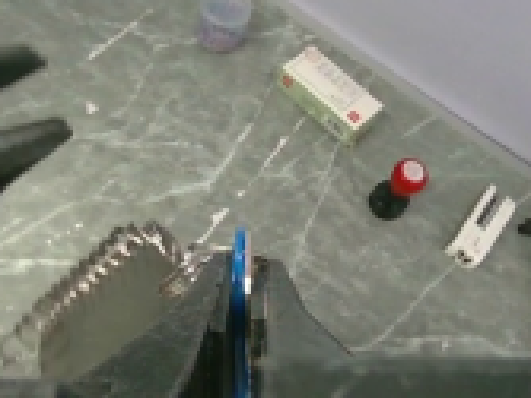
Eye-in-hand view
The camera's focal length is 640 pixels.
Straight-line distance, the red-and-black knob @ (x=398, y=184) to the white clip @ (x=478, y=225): 11 centimetres.
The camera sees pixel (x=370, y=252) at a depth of 67 centimetres.
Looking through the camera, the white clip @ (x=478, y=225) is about 69 centimetres away.
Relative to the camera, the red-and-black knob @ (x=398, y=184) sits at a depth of 64 centimetres.
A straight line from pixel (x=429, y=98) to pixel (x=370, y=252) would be 24 centimetres long.
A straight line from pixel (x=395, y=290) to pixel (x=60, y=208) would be 34 centimetres long.
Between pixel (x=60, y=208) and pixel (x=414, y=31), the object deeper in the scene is pixel (x=414, y=31).
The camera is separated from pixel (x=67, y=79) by 68 centimetres.
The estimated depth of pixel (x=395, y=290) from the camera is 66 centimetres.
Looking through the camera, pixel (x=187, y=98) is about 70 centimetres away.
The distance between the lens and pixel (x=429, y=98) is 79 centimetres.
